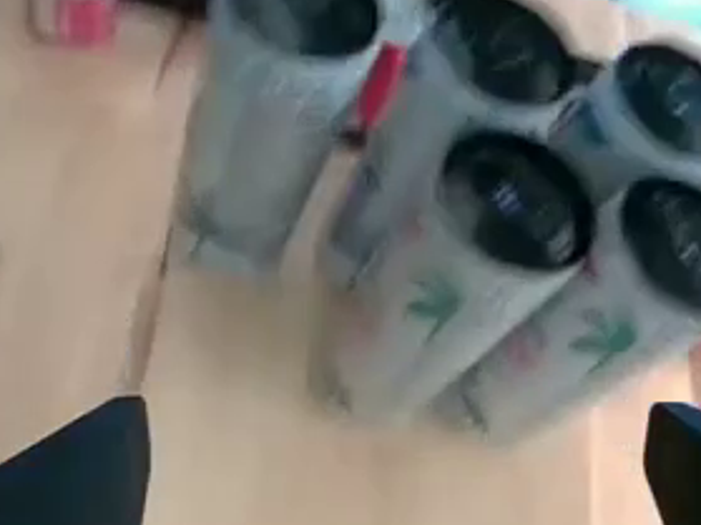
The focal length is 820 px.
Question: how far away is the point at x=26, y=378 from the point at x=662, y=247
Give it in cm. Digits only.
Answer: 37.1

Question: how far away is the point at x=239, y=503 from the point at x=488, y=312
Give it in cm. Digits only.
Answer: 14.6

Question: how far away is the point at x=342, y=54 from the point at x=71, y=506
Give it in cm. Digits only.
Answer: 20.9

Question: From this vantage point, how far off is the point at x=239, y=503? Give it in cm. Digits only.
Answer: 33.8

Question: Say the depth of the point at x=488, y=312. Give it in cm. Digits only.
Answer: 26.1

